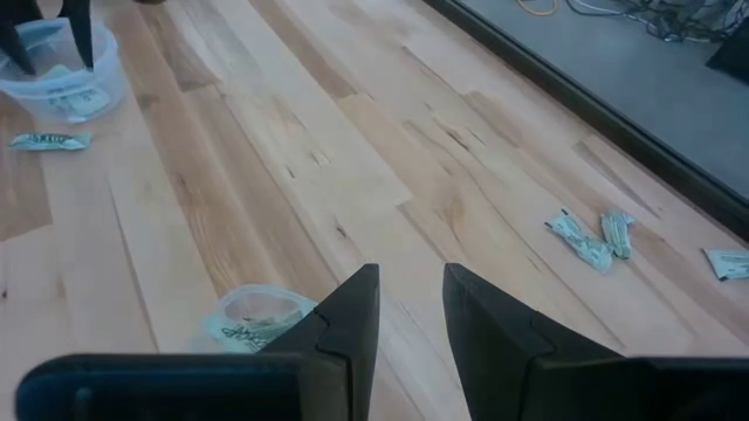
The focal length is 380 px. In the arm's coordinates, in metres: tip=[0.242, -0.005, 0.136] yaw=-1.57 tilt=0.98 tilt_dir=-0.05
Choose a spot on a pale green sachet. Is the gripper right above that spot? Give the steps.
Pale green sachet: pixel (29, 140)
Spot straight below the gripper: (372, 388)
Error right in the picture ≈ -0.303 m
Error up in the picture ≈ 0.194 m
Picture right, in the arm's axes = (cos(yaw), sin(yaw)) = (cos(-1.57), sin(-1.57)) = (0.001, -1.000)
Picture up, in the arm's axes = (-sin(yaw), cos(yaw)) = (1.000, 0.001)
Move = error right × picture right + error up × picture up = -0.303 × (0.001, -1.000) + 0.194 × (1.000, 0.001) = (0.194, 0.303) m
Goal = tip + move = (0.242, -0.005) + (0.194, 0.303) = (0.436, 0.298) m
Length of the move = √(0.194² + 0.303²) = 0.360 m
Lined up (within 0.02 m)? 0.360 ≥ 0.02, so no
